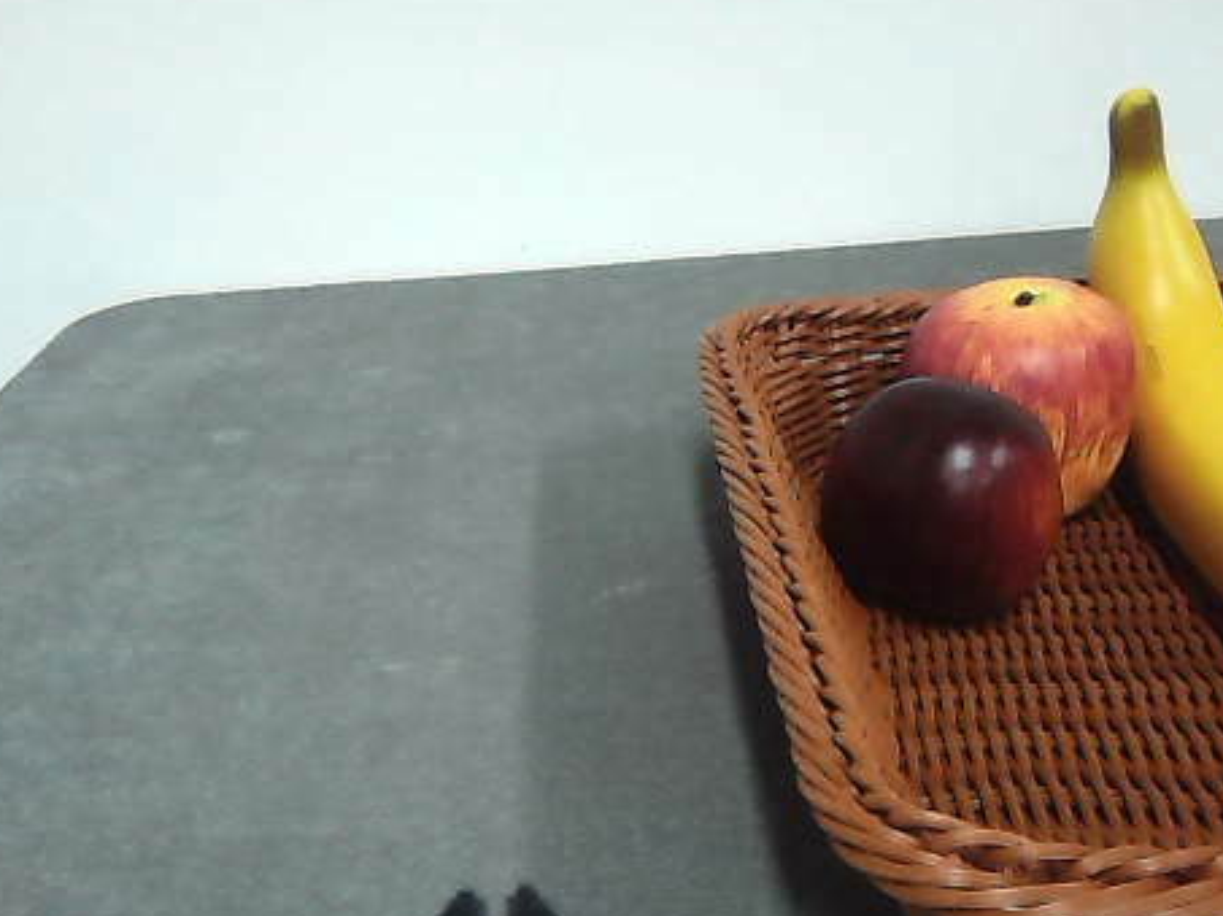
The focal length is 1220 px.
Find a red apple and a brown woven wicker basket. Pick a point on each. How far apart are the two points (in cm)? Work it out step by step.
Red apple: at (1046, 344), depth ≈ 35.3 cm
Brown woven wicker basket: at (1086, 784), depth ≈ 29.0 cm
Gap in the image plane ≈ 12.0 cm
Depth gap = 35.3 − 29.0 = 6.3 cm
Straight-line distance = √(gap in the image plane² + depth gap²) = √(12.0² + 6.3²) = 13.6 cm
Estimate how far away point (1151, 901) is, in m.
0.20
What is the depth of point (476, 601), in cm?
40.4
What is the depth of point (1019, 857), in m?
0.20
